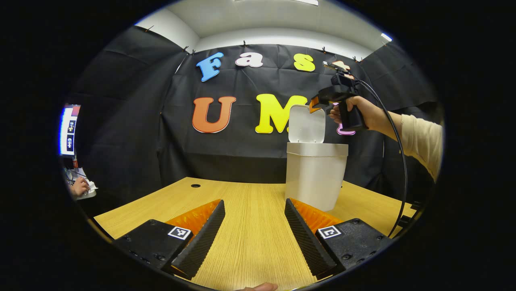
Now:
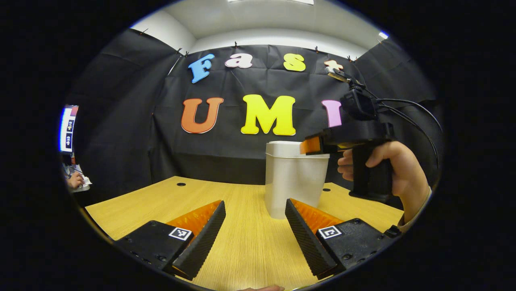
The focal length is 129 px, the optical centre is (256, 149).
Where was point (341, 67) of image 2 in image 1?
[348, 67]
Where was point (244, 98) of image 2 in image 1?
[257, 97]
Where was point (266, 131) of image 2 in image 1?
[280, 131]
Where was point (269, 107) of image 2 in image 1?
[282, 107]
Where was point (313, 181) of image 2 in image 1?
[332, 178]
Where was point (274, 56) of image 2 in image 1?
[284, 56]
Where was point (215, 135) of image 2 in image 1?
[229, 134]
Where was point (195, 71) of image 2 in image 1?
[204, 69]
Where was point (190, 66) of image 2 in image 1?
[198, 64]
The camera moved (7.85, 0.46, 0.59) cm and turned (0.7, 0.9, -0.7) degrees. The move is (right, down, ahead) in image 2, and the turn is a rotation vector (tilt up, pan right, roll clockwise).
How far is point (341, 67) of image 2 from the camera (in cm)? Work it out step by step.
In image 1: (348, 67)
Lens distortion: too large to triangulate
Depth ≈ 71.7 cm
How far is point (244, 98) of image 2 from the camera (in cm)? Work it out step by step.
In image 1: (257, 97)
Lens distortion: too large to triangulate
Depth ≈ 77.7 cm
